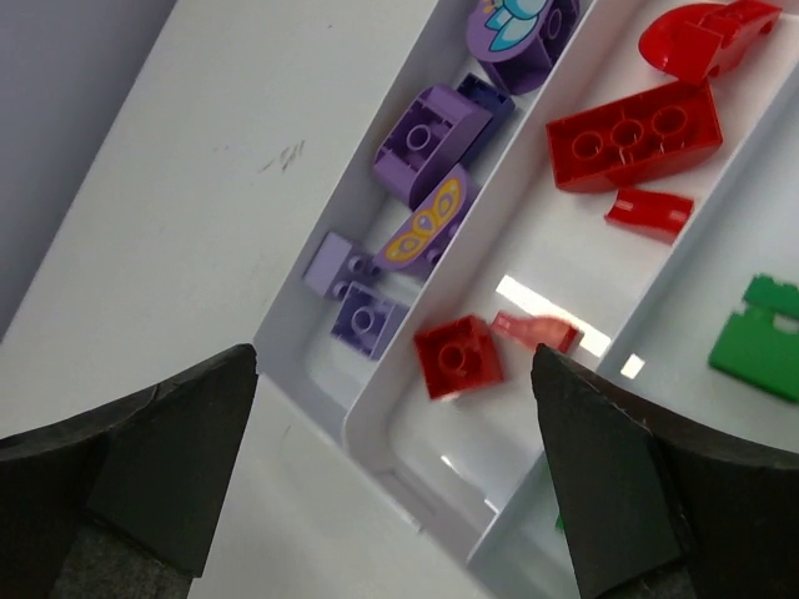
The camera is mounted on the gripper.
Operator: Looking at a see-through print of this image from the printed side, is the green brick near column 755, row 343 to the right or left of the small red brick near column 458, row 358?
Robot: Right
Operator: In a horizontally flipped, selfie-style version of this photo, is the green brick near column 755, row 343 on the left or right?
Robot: Left
